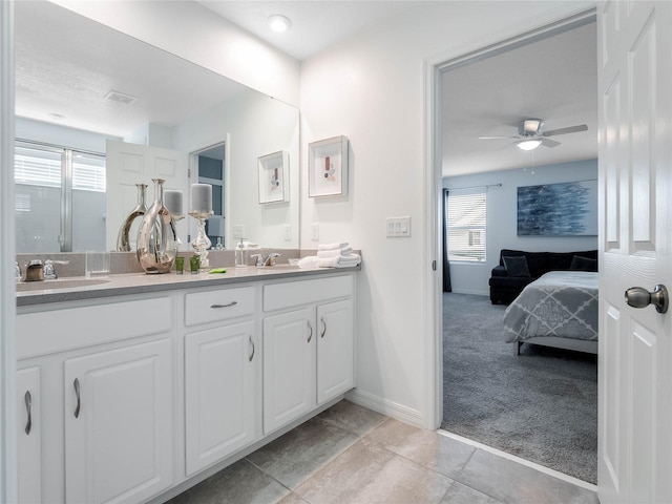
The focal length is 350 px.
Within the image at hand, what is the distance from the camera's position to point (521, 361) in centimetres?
298

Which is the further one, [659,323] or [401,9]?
[401,9]

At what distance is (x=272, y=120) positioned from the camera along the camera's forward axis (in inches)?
94.3

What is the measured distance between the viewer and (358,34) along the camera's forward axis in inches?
87.3

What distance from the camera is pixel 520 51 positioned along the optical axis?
2516mm

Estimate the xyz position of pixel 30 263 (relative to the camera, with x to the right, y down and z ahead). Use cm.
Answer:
(-125, 5, 142)

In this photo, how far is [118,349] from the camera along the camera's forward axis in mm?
1149

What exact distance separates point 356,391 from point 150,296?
148 cm

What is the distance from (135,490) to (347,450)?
3.04ft

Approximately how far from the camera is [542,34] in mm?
1609

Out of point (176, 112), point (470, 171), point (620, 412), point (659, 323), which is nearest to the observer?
point (659, 323)

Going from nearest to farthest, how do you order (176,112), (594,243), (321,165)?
(176,112), (321,165), (594,243)

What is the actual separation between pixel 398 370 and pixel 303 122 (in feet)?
5.93

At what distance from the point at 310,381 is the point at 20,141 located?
170 cm

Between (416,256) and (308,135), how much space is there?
1197 millimetres

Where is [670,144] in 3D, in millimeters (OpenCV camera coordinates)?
(732, -236, 762)

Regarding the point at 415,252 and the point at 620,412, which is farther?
the point at 415,252

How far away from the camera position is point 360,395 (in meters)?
2.22

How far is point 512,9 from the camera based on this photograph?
1.66 m

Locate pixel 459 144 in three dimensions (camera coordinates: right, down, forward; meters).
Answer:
(1.69, -1.47, 4.76)

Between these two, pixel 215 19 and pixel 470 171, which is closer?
pixel 215 19

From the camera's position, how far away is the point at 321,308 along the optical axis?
197cm

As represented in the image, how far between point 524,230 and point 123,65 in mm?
6229
